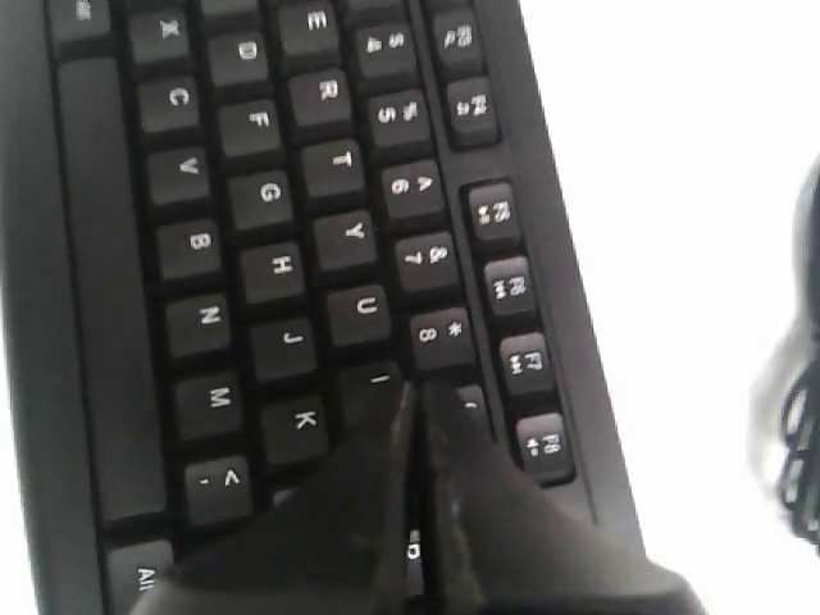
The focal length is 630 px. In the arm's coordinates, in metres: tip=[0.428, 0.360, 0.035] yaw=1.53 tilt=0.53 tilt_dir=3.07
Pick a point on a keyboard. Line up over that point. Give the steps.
Keyboard: at (286, 208)
Going straight down, the gripper lands at: (410, 444)
Error right in the image ≈ -0.031 m
Error up in the image ≈ 0.057 m
Image right, in the arm's axes = (cos(yaw), sin(yaw)) = (cos(1.53), sin(1.53)) = (0.041, 0.999)
Image up, in the arm's axes = (-sin(yaw), cos(yaw)) = (-0.999, 0.041)
Move = error right × image right + error up × image up = -0.031 × (0.041, 0.999) + 0.057 × (-0.999, 0.041) = (-0.058, -0.029) m
Target = tip + move = (0.428, 0.360) + (-0.058, -0.029) = (0.370, 0.331) m
Distance to move = √((-0.058)² + (-0.029)²) = 0.065 m
Lined up already (within 0.02 m)? 0.065 ≥ 0.02, so no
